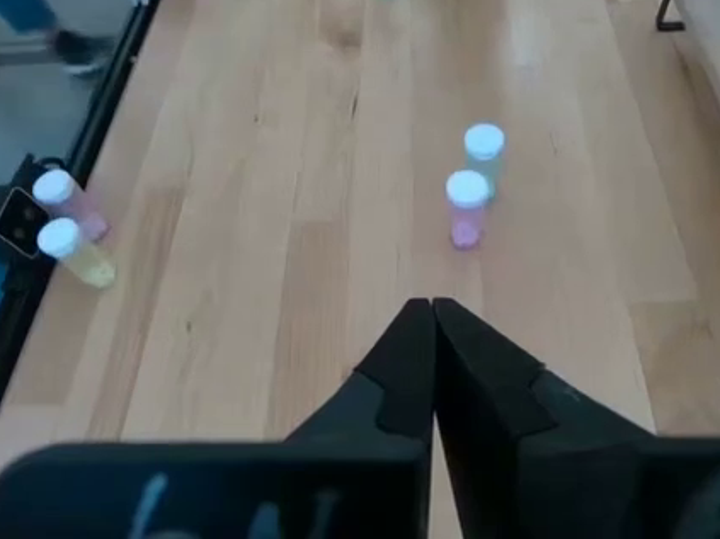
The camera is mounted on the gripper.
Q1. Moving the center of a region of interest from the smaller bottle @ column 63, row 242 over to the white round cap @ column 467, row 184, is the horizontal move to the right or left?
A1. Right

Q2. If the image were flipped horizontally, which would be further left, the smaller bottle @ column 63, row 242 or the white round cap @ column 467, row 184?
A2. The white round cap

